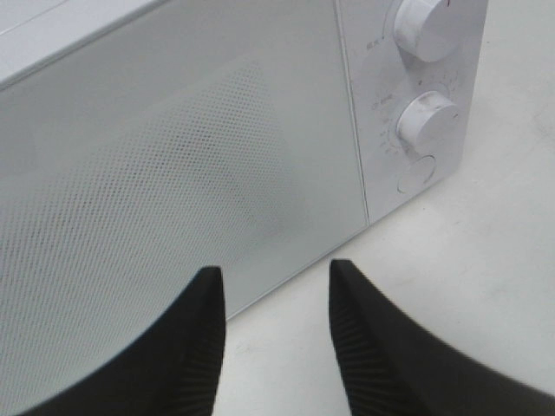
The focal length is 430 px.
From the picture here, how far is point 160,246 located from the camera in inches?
9.76

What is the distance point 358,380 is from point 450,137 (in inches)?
10.48

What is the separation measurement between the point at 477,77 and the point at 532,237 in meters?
0.187

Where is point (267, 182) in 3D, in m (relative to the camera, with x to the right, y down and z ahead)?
(-0.005, -0.004, 0.254)

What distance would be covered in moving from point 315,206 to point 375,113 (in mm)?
76

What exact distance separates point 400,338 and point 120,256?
0.192 metres

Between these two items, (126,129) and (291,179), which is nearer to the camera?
(126,129)

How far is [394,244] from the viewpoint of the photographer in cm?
35.6

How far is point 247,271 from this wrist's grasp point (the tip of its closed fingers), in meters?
0.191

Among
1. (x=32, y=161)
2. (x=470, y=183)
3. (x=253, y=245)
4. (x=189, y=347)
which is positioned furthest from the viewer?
(x=470, y=183)

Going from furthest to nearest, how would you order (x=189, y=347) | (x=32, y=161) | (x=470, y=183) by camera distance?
(x=470, y=183), (x=32, y=161), (x=189, y=347)

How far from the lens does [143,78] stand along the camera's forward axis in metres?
0.177

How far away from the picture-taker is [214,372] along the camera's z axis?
0.352 ft

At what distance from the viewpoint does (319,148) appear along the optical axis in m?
0.257

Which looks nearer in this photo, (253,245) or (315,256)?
(253,245)

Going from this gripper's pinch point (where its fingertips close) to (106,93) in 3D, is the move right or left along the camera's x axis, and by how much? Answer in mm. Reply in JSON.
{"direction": "left", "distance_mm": 68}

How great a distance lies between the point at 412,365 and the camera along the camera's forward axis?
7.0 cm

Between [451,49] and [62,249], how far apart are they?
23.3cm

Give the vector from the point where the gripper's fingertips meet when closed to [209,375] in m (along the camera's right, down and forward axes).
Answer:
(-0.015, 0.012, -0.020)

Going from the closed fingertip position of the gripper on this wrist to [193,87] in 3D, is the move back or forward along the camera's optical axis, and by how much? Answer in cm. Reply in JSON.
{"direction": "forward", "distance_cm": 6.9}

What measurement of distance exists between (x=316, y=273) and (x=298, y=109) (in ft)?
0.569

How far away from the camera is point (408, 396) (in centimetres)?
6.1

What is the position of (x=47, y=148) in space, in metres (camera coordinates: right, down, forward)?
(-0.093, -0.016, 0.175)

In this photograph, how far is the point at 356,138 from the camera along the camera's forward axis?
0.879 feet

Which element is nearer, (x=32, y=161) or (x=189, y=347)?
(x=189, y=347)

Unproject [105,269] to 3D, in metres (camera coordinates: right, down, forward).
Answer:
(-0.094, 0.044, 0.238)

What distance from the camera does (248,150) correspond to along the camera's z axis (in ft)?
0.755
